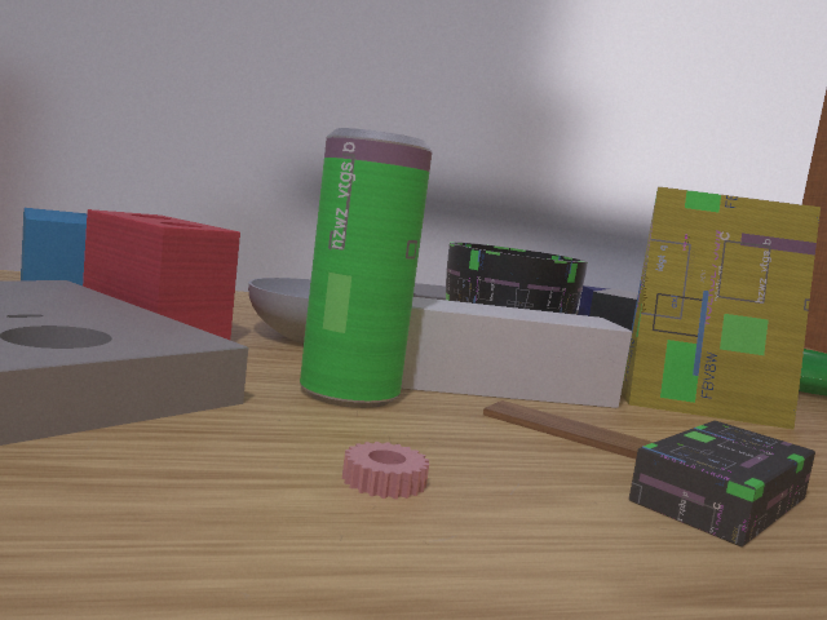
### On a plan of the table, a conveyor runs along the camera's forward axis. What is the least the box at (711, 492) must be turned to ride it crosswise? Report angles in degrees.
46°

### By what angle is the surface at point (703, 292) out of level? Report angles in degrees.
79°

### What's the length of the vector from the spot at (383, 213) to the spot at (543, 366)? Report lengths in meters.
0.138 meters

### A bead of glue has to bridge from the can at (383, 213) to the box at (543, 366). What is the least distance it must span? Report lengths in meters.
0.004 meters

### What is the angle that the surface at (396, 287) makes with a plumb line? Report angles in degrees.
0°

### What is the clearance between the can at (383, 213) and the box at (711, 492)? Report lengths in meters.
0.128 meters

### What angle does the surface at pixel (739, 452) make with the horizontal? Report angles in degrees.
0°

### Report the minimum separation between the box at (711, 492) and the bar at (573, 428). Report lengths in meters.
0.007 meters

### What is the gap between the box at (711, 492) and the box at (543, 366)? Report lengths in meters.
0.084 meters

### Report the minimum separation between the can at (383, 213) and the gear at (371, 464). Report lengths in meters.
0.068 meters

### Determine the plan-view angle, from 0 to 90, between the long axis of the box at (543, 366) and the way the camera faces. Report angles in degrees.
81°

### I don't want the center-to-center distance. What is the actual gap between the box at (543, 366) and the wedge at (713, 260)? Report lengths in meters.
0.012 meters

